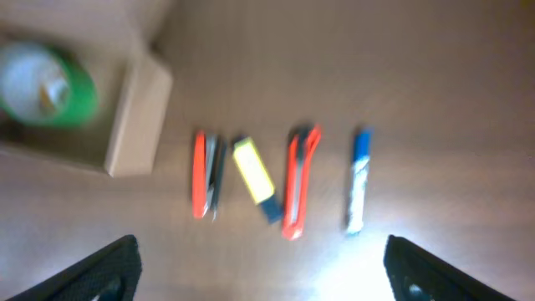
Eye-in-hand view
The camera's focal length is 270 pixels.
Compute the depth of the blue marker near (361, 150) in camera coordinates. [mm] Just the number.
Answer: 359
Tell me whether the blue marker near (361, 150) sits left of the fingers. Answer yes or no.
Answer: no
